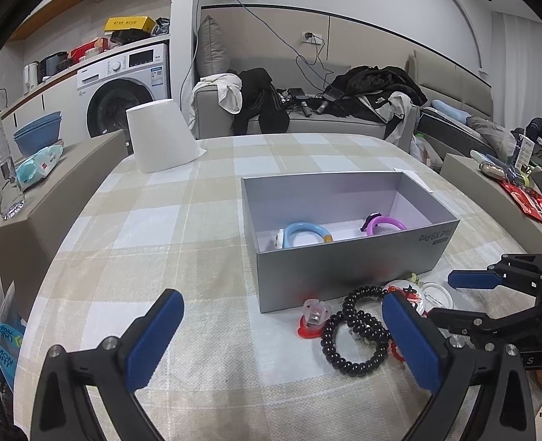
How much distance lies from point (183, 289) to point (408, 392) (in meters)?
0.191

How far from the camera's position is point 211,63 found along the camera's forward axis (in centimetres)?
111.7

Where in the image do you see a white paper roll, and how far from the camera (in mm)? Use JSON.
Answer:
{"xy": [160, 141], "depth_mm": 348}

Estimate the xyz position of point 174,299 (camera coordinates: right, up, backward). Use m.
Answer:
(-0.046, -0.037, -0.098)

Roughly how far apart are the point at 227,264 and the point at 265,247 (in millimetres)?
39

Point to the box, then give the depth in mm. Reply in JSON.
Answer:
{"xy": [349, 261], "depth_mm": 148}

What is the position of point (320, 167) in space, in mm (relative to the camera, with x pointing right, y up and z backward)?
(84, 89, -382)

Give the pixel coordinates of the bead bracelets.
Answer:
(357, 328)

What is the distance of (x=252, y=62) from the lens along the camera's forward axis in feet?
4.530

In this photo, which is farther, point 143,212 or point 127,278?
point 143,212

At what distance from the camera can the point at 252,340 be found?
14.6 centimetres

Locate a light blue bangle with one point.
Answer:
(305, 233)

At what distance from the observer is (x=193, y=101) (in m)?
0.989

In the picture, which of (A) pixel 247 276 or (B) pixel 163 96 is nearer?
(A) pixel 247 276

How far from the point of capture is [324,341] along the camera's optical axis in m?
0.137

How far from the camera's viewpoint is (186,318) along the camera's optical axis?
158 millimetres

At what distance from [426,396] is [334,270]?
120 mm

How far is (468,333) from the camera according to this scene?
0.345ft

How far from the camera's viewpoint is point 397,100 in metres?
1.114

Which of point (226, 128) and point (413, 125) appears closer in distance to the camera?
point (226, 128)

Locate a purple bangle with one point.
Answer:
(383,223)
